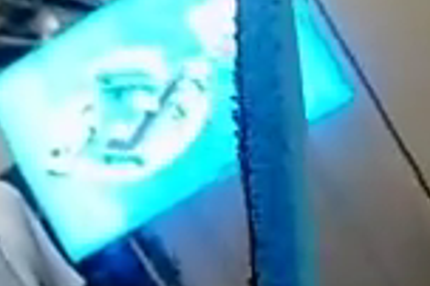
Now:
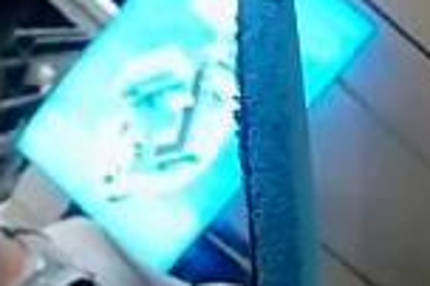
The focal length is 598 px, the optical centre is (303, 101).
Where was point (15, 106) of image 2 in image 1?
[12, 45]
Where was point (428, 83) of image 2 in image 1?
[390, 164]
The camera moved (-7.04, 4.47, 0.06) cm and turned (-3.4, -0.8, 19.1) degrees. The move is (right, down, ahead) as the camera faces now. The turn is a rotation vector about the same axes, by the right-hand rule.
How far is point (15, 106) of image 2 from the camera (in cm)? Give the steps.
Match in image 1: (12, 45)
Lens distortion: too large to triangulate
Depth by eye ≈ 670.0 cm
